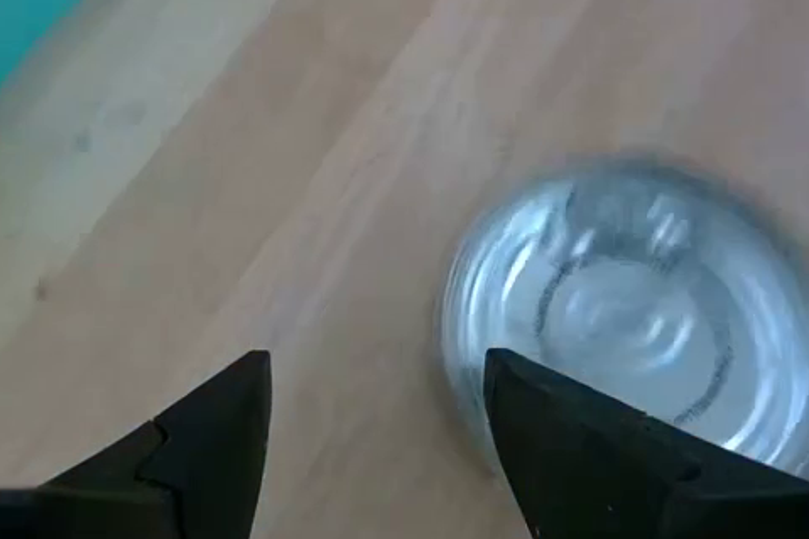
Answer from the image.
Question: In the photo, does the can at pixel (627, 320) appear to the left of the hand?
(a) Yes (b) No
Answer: (b) No

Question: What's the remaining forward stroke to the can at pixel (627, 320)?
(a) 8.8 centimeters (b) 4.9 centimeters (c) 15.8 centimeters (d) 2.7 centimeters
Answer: (d) 2.7 centimeters

